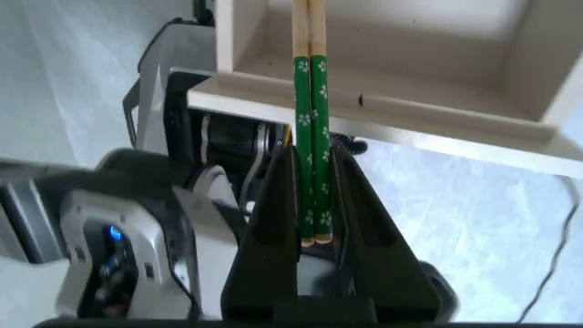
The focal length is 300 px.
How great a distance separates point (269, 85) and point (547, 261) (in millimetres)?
1113

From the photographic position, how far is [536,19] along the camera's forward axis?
1.094ft

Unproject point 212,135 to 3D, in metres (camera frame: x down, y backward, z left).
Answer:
(-0.069, -0.719, 0.186)

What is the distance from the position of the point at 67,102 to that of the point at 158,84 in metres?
0.650

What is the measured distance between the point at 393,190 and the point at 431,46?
0.584 metres

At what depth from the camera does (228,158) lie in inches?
29.23

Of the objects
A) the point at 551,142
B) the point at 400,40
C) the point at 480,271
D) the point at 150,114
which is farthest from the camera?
the point at 480,271

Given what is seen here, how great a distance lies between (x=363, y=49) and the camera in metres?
0.408

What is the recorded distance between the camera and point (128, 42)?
0.872m

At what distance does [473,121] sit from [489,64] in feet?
0.494

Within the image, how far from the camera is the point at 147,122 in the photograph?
0.737 meters

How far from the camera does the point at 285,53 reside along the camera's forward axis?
42.2 centimetres

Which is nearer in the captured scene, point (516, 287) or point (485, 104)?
point (485, 104)

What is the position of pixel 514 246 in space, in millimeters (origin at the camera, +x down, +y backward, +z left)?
(261, -930, -710)

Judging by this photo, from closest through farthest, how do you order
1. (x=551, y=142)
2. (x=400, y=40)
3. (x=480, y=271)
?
(x=551, y=142)
(x=400, y=40)
(x=480, y=271)

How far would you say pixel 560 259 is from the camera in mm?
917

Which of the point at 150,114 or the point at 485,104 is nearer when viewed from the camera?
the point at 485,104

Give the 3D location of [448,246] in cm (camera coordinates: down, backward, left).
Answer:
(27.8, -99.6, -53.6)

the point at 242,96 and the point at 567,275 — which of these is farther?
the point at 567,275

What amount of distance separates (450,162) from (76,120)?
51.25 inches

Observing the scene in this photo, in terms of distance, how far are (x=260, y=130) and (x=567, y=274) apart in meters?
1.086

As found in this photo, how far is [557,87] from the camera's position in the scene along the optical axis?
0.910ft

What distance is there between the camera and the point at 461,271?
1054 mm
